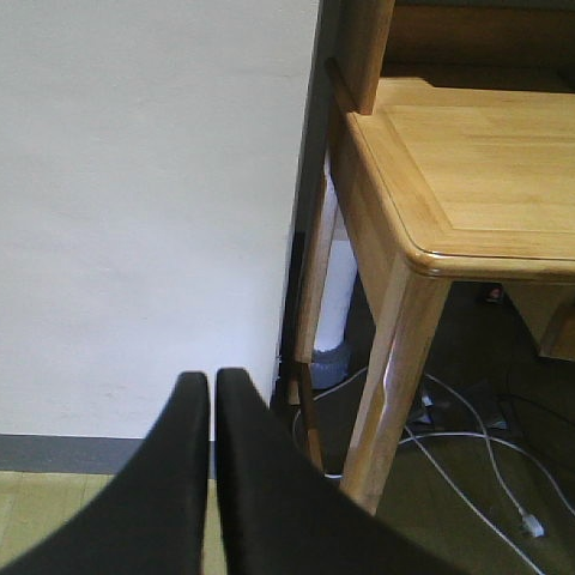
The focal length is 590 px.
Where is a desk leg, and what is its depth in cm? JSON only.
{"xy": [413, 300], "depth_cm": 53.0}
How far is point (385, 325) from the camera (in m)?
0.583
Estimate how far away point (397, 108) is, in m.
0.746
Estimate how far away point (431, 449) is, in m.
1.246
